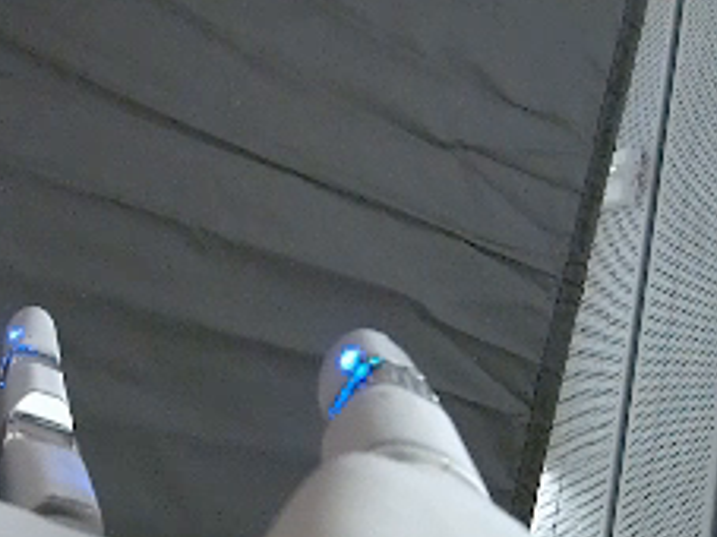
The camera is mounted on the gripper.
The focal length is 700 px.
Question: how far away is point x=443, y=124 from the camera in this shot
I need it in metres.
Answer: It's 0.887 m away.

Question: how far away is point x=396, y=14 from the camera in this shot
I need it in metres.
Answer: It's 0.853 m away.

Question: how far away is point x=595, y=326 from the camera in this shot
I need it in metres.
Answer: It's 1.938 m away.

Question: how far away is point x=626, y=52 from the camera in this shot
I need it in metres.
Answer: It's 1.039 m away.

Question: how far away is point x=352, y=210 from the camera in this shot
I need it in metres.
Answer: It's 0.807 m away.

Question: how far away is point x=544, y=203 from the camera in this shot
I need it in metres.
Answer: It's 0.964 m away.

